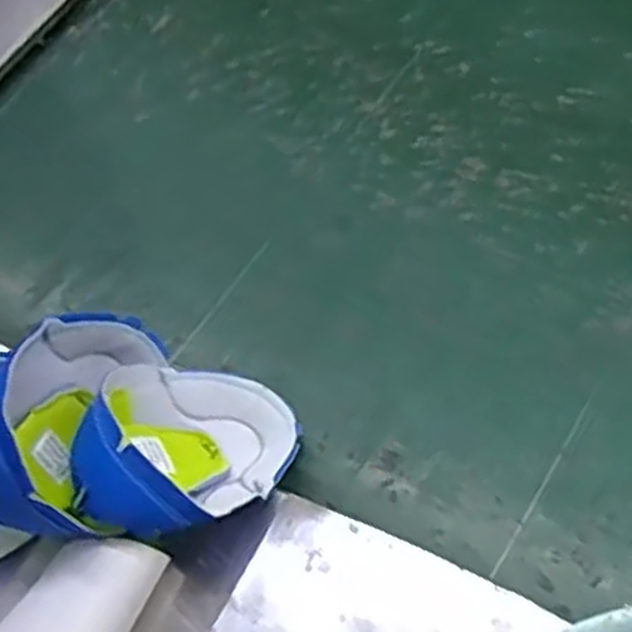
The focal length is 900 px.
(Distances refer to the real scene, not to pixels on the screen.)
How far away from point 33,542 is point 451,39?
0.600m

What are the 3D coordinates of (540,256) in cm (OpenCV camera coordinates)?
(19.3, -5.0, 76.0)

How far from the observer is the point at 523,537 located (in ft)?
2.092

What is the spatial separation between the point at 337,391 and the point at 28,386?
227 mm

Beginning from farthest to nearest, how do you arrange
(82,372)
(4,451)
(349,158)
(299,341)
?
(349,158) → (299,341) → (82,372) → (4,451)

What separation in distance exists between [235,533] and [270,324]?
0.189 metres

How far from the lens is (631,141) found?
2.661ft

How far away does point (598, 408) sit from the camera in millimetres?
682

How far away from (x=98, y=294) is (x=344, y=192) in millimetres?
227

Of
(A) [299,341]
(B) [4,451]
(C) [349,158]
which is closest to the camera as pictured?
(B) [4,451]

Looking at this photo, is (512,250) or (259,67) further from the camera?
(259,67)

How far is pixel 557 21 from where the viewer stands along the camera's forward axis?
0.899 metres

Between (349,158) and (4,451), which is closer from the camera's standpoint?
(4,451)

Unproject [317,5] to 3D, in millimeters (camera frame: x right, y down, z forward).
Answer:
(4, -312, 945)

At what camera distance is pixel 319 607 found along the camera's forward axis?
61.0 centimetres

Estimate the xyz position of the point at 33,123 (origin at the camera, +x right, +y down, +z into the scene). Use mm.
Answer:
(-257, -175, 881)

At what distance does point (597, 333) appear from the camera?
716 mm

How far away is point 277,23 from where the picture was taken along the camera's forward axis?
0.929 m

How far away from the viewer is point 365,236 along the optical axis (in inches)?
31.00

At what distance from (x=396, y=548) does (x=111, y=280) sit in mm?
333

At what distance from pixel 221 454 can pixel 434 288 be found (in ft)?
0.742

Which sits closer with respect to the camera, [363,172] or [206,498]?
[206,498]

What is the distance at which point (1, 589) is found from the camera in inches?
25.00
